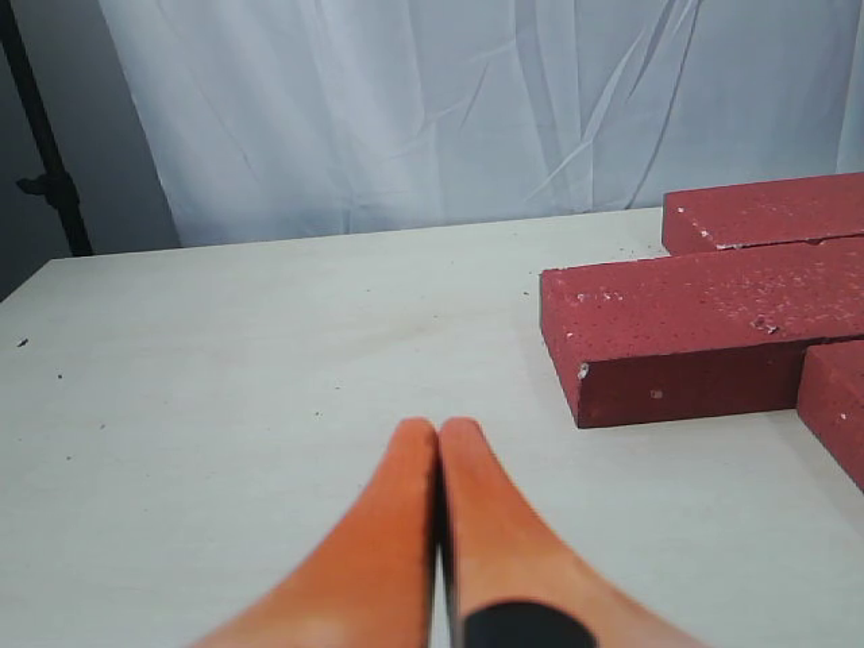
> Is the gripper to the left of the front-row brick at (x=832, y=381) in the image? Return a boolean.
true
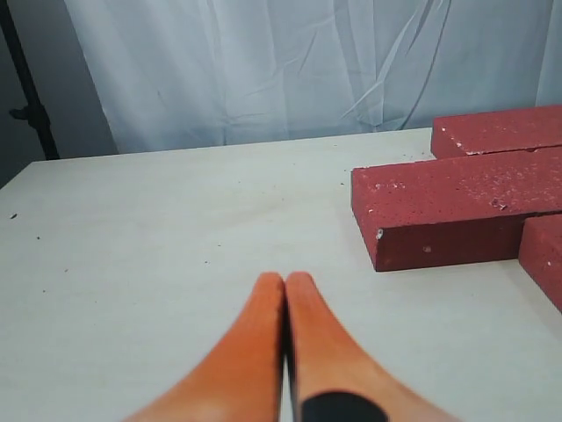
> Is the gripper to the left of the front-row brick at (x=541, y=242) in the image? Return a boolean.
true
